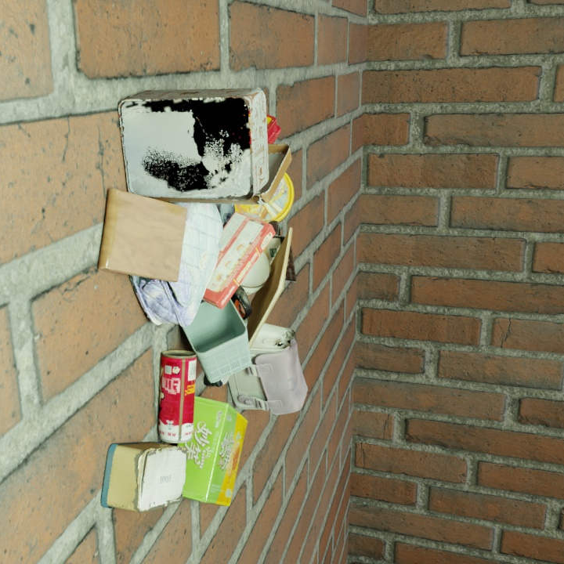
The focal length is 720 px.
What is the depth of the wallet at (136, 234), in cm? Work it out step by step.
Edge pixels: (148, 197), (136, 275)
Actual size ≈ 10.0 cm
Size in the image = √((148 − 136)² + (275 − 197)²) = 79 px
Depth = focal length × actual size ÷ size in the image = 720 × 10.0 ÷ 79 = 91.1 cm
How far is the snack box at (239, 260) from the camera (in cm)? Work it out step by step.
Edge pixels: (258, 219), (204, 300)
Actual size ≈ 15.2 cm
Size in the image = √((258 − 204)² + (300 − 219)²) = 97 px
Depth = focal length × actual size ÷ size in the image = 720 × 15.2 ÷ 97 = 112.8 cm
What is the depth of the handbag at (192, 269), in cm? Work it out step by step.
Edge pixels: (202, 203), (154, 324)
Actual size ≈ 18.8 cm
Size in the image = √((202 − 154)² + (324 − 203)²) = 130 px
Depth = focal length × actual size ÷ size in the image = 720 × 18.8 ÷ 130 = 104.1 cm
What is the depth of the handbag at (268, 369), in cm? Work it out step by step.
Edge pixels: (270, 323), (270, 413)
Actual size ≈ 17.4 cm
Size in the image = 413 − 323 = 90 px
Depth = focal length × actual size ÷ size in the image = 720 × 17.4 ÷ 90 = 139.2 cm
